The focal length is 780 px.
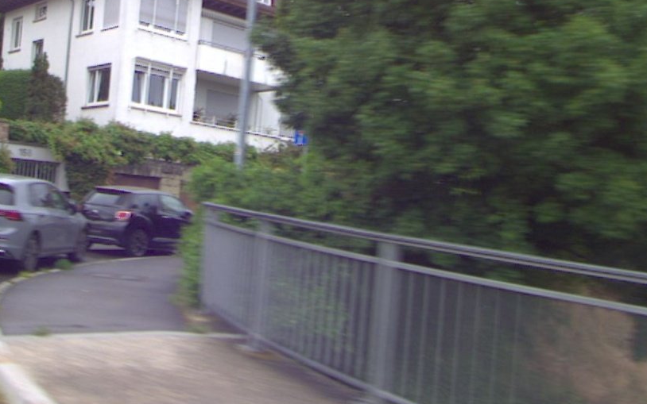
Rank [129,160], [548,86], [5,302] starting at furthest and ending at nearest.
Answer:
1. [129,160]
2. [548,86]
3. [5,302]

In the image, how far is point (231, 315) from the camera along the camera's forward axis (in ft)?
25.0

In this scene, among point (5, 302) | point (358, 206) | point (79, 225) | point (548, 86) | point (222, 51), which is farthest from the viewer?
point (222, 51)

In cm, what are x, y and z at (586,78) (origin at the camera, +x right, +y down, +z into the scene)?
(257, -120, 860)

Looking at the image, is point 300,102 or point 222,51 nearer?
point 300,102

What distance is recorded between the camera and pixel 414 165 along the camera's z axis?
9066 millimetres

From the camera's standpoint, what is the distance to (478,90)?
8472 mm

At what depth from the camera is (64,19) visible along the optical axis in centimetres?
3584

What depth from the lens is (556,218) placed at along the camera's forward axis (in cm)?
915

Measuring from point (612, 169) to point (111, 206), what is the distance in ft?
33.9

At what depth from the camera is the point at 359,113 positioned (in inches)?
379

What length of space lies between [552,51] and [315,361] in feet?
15.7

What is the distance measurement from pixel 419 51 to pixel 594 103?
220cm

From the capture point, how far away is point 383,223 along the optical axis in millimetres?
10371

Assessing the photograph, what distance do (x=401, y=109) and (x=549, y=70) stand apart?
161 centimetres

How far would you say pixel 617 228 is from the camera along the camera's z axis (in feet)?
29.1

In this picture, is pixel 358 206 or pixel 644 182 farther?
pixel 358 206

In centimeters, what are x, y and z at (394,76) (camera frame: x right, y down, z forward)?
(74, -133, 892)

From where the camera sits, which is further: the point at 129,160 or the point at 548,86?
the point at 129,160

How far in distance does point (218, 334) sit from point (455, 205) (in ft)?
12.7

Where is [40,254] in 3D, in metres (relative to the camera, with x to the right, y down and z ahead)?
(-4.49, 0.82, 11.92)

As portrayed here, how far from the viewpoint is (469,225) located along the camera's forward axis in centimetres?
976

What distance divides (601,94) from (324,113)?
295 centimetres
